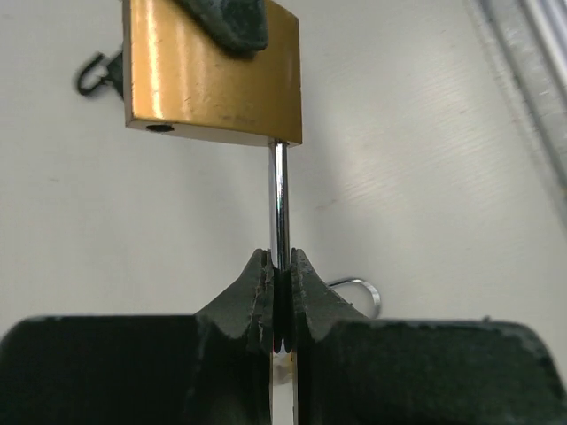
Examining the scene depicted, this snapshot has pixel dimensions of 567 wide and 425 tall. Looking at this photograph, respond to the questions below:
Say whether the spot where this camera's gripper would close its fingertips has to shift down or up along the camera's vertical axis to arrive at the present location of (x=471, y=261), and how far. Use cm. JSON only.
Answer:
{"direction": "down", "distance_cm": 2.6}

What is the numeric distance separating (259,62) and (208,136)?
0.028 meters

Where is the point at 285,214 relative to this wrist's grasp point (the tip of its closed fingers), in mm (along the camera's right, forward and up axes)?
(1, -30, 18)

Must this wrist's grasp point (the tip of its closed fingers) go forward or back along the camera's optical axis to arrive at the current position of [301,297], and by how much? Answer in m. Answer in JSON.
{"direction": "back", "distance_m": 0.058}

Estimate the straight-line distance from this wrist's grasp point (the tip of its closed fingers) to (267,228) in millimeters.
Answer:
229

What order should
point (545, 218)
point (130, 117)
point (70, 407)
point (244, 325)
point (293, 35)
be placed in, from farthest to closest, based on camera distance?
point (545, 218), point (293, 35), point (130, 117), point (244, 325), point (70, 407)

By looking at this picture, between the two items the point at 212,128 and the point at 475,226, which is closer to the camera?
the point at 212,128

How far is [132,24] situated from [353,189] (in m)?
0.291

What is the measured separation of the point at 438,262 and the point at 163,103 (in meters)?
0.317

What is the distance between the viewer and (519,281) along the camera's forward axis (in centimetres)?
32.4

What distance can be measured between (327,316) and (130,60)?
8.2 cm

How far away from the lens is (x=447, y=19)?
33.9 cm

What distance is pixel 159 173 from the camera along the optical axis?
0.407m

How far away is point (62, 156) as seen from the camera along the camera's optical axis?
43.7cm

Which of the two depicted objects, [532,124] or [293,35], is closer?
[293,35]

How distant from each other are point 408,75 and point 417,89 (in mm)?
17

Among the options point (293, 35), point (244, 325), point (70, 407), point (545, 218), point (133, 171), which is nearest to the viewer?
point (70, 407)

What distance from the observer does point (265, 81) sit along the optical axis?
10.7 centimetres

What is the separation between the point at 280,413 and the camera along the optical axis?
373 millimetres

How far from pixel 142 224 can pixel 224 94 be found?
349 millimetres

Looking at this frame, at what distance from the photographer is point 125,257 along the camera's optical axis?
417 mm

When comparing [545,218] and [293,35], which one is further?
[545,218]

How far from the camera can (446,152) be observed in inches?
13.34

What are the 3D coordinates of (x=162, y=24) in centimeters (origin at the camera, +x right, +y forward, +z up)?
(-3.3, 9.2, 5.2)

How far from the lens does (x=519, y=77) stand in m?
0.328

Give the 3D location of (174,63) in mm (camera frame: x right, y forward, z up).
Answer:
(-30, 93, 41)

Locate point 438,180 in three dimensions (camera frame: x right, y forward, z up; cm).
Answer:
(15.2, 34.0, 3.5)
